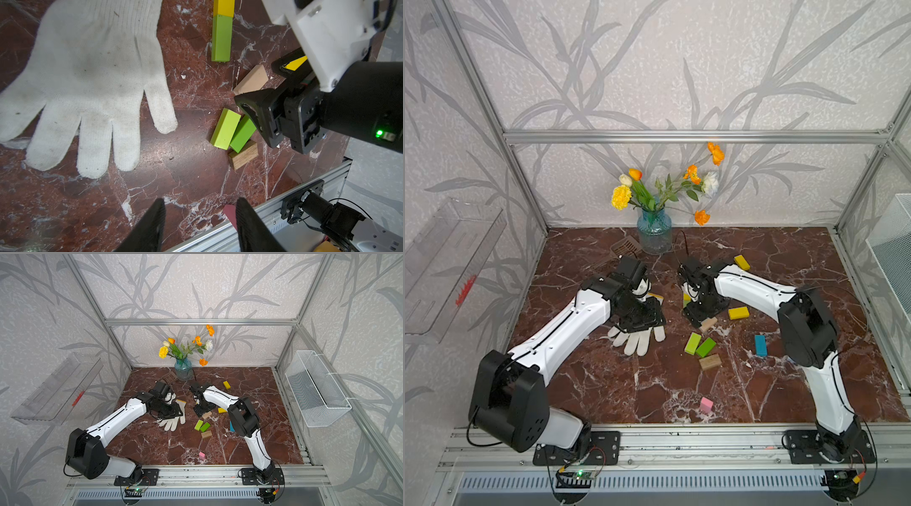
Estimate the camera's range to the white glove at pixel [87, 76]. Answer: About 0.139 m.
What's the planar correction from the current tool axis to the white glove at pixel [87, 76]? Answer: Go 0.112 m to the left and 0.065 m up.
